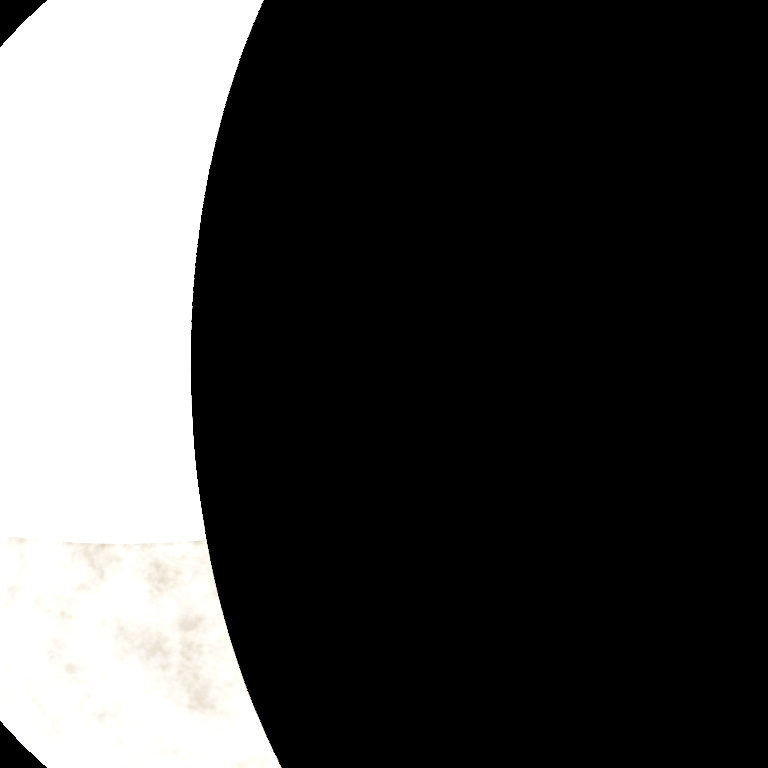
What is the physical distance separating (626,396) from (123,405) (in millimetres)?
1165

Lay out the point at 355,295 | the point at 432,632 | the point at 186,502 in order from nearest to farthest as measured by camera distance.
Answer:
the point at 432,632 → the point at 355,295 → the point at 186,502

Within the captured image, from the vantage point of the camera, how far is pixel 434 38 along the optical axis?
141mm

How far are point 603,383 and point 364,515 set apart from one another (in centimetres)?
23.4

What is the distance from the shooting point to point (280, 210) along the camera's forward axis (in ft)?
2.10

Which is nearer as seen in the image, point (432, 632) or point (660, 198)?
point (660, 198)

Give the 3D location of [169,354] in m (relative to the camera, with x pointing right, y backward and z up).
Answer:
(-0.667, -0.794, 0.092)

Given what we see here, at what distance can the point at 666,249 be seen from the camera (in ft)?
0.21

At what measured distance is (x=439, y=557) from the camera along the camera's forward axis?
175mm

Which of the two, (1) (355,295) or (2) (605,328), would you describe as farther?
(1) (355,295)

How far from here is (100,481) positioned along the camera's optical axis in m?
0.78

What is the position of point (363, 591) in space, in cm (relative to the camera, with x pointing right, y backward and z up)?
(-2.2, -27.8, -22.2)

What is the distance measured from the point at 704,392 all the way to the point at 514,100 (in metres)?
0.16

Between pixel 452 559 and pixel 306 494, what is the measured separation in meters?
0.33

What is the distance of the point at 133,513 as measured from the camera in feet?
2.94

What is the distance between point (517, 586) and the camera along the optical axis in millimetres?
121

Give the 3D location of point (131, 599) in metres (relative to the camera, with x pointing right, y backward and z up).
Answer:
(-0.986, -0.696, -0.842)

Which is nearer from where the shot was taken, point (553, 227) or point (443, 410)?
point (553, 227)

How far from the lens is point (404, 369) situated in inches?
8.12

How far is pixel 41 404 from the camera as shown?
57.5 centimetres

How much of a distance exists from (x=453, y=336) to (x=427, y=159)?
0.424ft

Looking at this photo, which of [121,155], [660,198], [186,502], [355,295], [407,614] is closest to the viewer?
[660,198]

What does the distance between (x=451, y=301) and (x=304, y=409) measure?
309 mm
